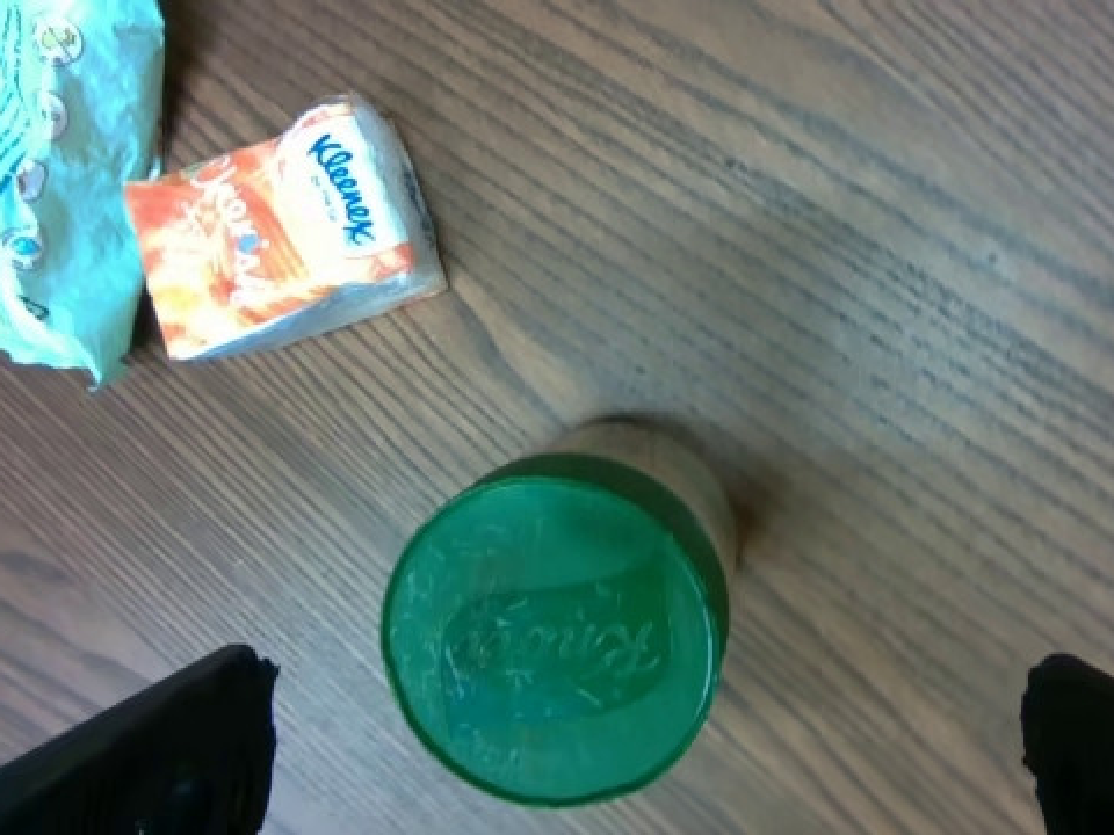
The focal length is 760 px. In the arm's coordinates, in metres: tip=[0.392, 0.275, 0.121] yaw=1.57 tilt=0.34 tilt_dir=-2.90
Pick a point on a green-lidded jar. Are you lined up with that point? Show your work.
Green-lidded jar: pixel (558, 599)
Going straight down, the gripper lands at: (684, 591)
Offset right in the picture ≈ -0.022 m
Offset up in the picture ≈ -0.003 m
Picture right, in the arm's axes = (cos(yaw), sin(yaw)) = (cos(1.57), sin(1.57)) = (0.001, 1.000)
Picture up, in the arm's axes = (-sin(yaw), cos(yaw)) = (-1.000, 0.001)
Move = offset right × picture right + offset up × picture up = -0.022 × (0.001, 1.000) + (-0.003) × (-1.000, 0.001) = (0.003, -0.022) m
Target = tip + move = (0.392, 0.275) + (0.003, -0.022) = (0.395, 0.253) m
Length of the move = √(0.003² + (-0.022)²) = 0.022 m
Lined up (within 0.02 m)? 0.022 ≥ 0.02, so no
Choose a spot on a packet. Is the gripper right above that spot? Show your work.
Packet: pixel (284, 230)
Going straight down, the gripper lands at: (684, 591)
Offset right in the picture ≈ -0.108 m
Offset up in the picture ≈ 0.070 m
Picture right, in the arm's axes = (cos(yaw), sin(yaw)) = (cos(1.57), sin(1.57)) = (0.001, 1.000)
Picture up, in the arm's axes = (-sin(yaw), cos(yaw)) = (-1.000, 0.001)
Move = offset right × picture right + offset up × picture up = -0.108 × (0.001, 1.000) + 0.070 × (-1.000, 0.001) = (-0.070, -0.108) m
Target = tip + move = (0.392, 0.275) + (-0.070, -0.108) = (0.322, 0.167) m
Length of the move = √((-0.070)² + (-0.108)²) = 0.129 m
Lined up (within 0.02 m)? 0.129 ≥ 0.02, so no
